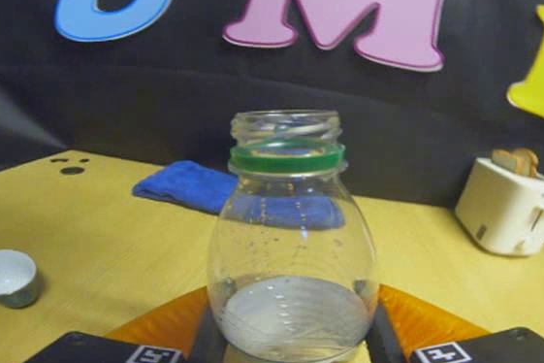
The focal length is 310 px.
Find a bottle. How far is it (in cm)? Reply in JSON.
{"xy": [294, 286], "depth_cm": 9.9}
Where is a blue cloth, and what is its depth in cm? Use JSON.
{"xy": [186, 184], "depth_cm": 57.3}
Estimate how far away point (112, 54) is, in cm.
50.8
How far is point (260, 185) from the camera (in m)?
0.099
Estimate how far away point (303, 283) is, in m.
0.100
